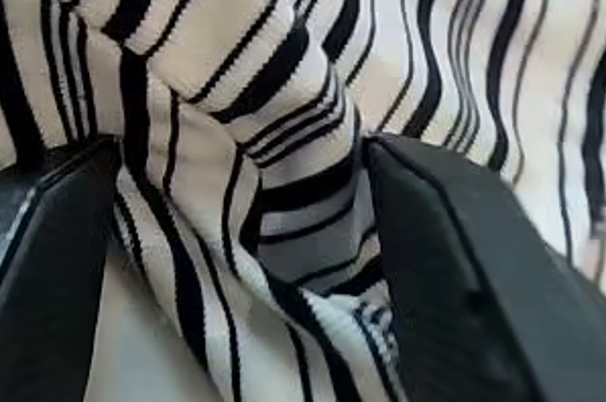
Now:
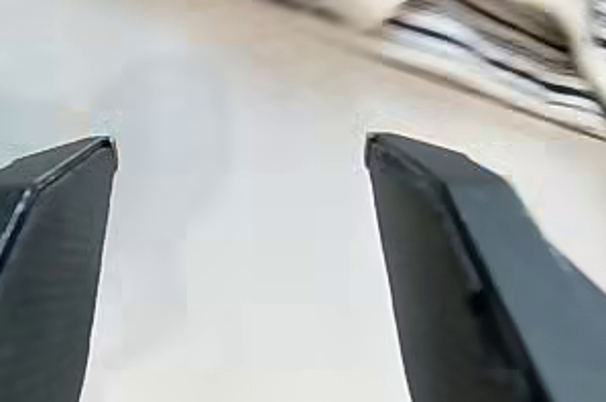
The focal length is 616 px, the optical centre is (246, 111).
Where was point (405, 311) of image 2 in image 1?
on the gripper
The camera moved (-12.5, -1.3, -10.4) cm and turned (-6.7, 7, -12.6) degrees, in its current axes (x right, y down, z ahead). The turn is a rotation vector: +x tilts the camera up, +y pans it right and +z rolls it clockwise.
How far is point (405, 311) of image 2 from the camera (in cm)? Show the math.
In image 1: it moves with the camera, so can't triangulate
Estimated depth ~ 8.2 cm
